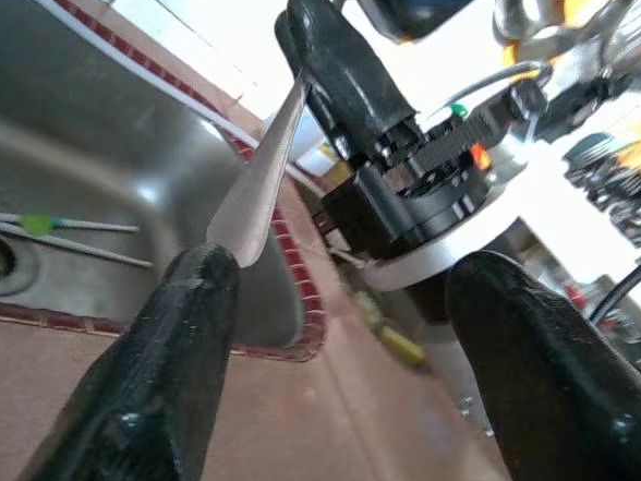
Prompt: I'd like the distance from the camera to the spot at <40, 146>. Give it in millimetres.
Response: 435 mm

Prompt: The spot at <386, 125> — depth? Give it in millimetres.
Response: 164 mm

Prompt: Tell me the depth offset from the spot at <515, 326> to the spot at <637, 43>. Give it in millimetres.
Response: 661 mm

